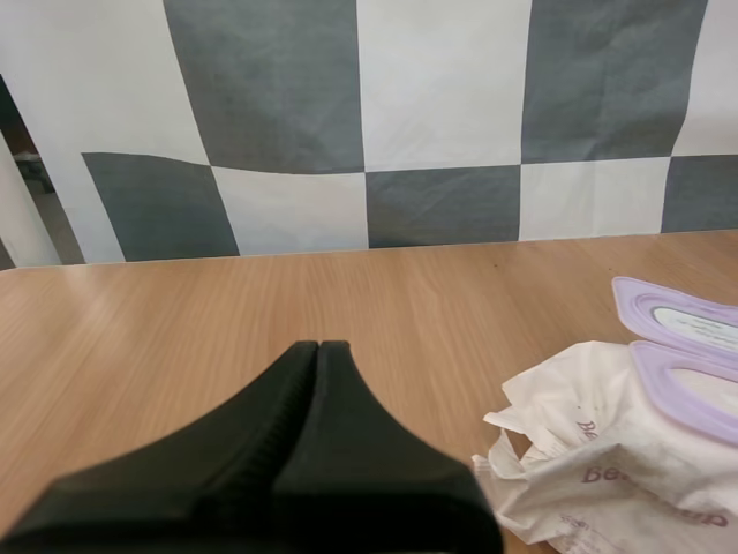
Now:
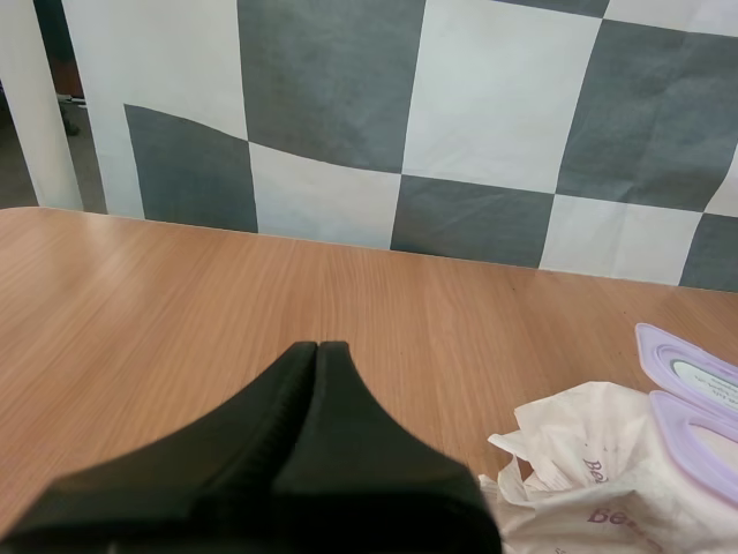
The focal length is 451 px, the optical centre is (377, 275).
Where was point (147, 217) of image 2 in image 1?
[126, 259]
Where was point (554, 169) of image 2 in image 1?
[515, 139]
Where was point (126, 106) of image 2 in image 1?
[84, 155]
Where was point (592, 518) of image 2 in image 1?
[586, 479]
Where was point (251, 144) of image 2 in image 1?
[214, 168]
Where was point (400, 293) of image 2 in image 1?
[383, 289]
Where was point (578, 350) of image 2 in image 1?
[567, 314]
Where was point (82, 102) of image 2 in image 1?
[38, 158]
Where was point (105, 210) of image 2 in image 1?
[83, 260]
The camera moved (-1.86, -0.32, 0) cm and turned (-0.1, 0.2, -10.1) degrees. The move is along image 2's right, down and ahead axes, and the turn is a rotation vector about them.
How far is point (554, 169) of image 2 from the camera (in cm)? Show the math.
In image 1: (515, 139)
Lens distortion: small
With the camera's turn undone = (515, 139) rotated by (0.1, -0.2, 10.1) degrees = (535, 164)
Parallax in x = 535 - 554 = -19 px
Pixels from centre = 535 - 377 = 158 px
Depth = (focal length × move right - pixels from centre × move ahead) / parallax = (451 × (-1.86) - 158 × 0) / (-19) = (-838.86 - 0) / (-19) = -838.86 / (-19) = 44.2 cm
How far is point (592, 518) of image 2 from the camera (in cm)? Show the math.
In image 1: (586, 479)
Lens distortion: small
With the camera's turn undone = (586, 479) rotated by (0.1, -0.2, 10.1) degrees = (545, 511)
Parallax in x = 545 - 592 = -47 px
Pixels from centre = 545 - 377 = 168 px
Depth = (focal length × move right - pixels from centre × move ahead) / parallax = (451 × (-1.86) - 168 × 0) / (-47) = (-838.86 - 0) / (-47) = -838.86 / (-47) = 17.8 cm
